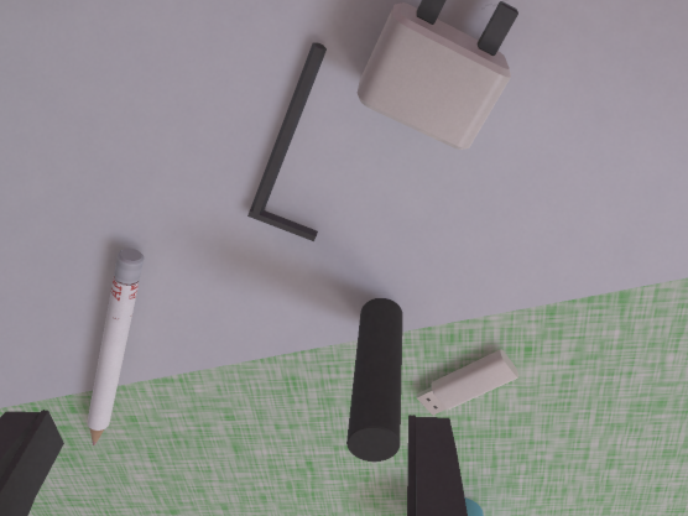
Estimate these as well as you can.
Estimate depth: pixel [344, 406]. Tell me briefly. The camera is separated from pixel [344, 406] by 321 mm.
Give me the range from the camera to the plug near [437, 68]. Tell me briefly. In this image, the depth of the plug near [437, 68] is roughly 202 mm.
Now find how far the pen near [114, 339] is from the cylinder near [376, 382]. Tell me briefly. The cylinder near [376, 382] and the pen near [114, 339] are 125 mm apart.
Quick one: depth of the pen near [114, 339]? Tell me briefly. The pen near [114, 339] is at a depth of 294 mm.
